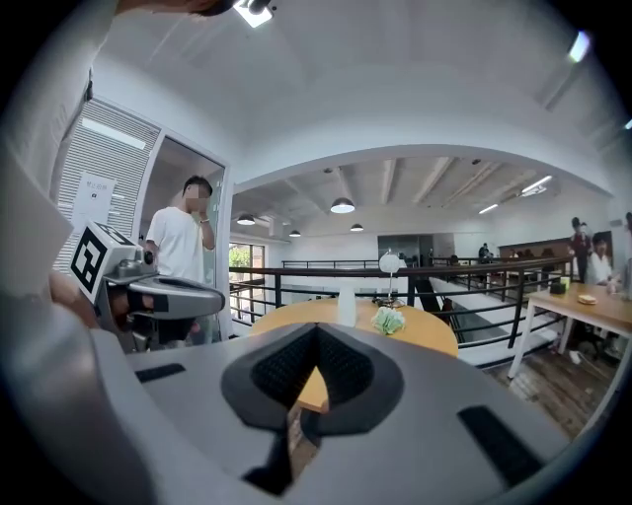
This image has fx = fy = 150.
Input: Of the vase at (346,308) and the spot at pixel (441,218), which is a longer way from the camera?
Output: I'd go with the spot at pixel (441,218).
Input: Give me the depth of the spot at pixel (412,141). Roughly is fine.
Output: Roughly 1.1 metres.
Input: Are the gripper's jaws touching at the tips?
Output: Yes, or very nearly
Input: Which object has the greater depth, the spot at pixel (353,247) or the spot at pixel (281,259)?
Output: The spot at pixel (281,259) is further.
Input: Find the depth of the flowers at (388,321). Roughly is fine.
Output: Roughly 0.6 metres from the viewpoint.
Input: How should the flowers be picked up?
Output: Grip them gently from low down so the petals aren't crushed.
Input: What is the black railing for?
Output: It keeps people from falling over the edge of the upper floor.
